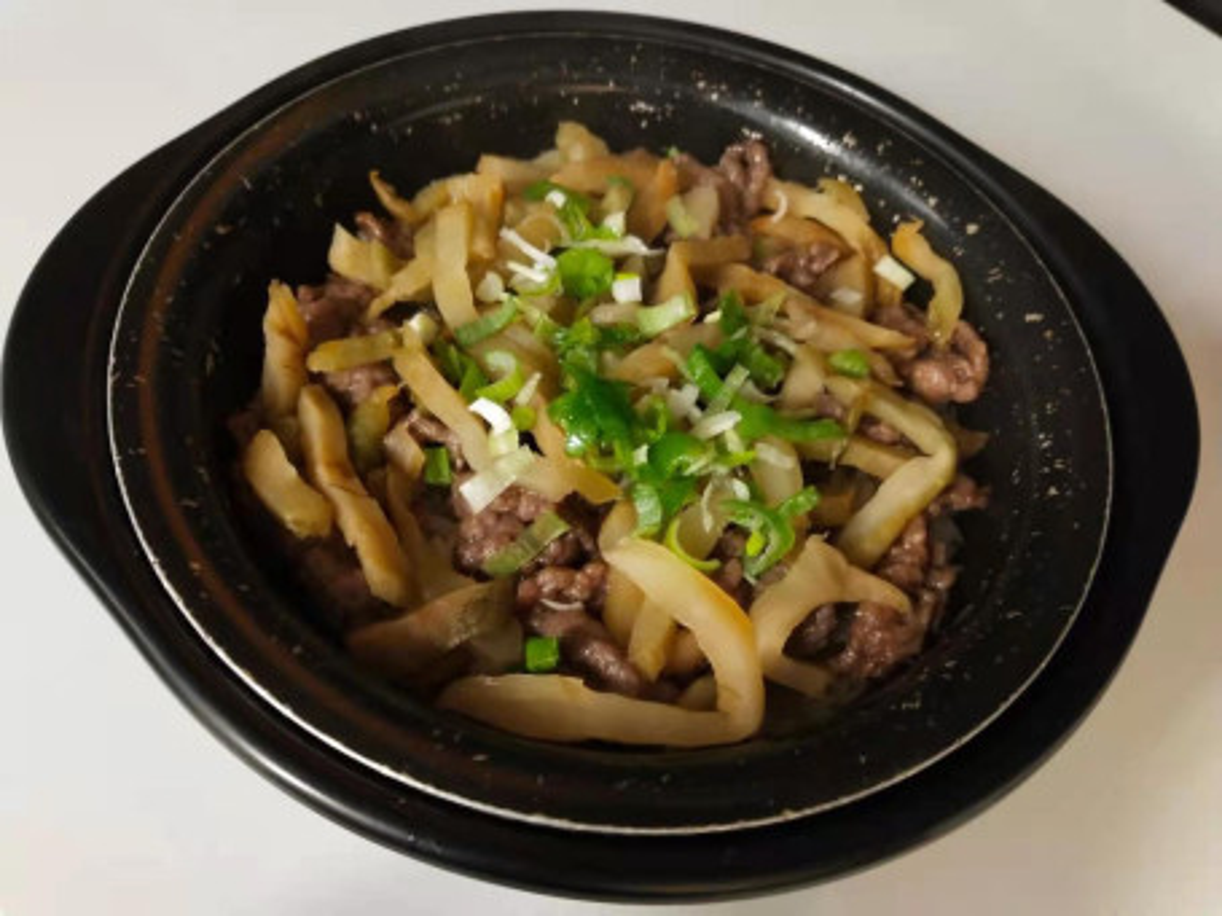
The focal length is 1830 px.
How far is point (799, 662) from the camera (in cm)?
36.7
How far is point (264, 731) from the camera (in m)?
0.32
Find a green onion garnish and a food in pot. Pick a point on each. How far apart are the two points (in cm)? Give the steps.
Green onion garnish: at (527, 546), depth ~ 37.1 cm
Food in pot: at (621, 441), depth ~ 37.3 cm
Gap in the image plane ~ 2.9 cm
Depth gap = 37.3 - 37.1 = 0.2 cm
Straight-line distance = sqrt(gap in the image plane**2 + depth gap**2) = sqrt(2.9**2 + 0.2**2) = 2.9 cm
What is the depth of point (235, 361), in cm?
39.0
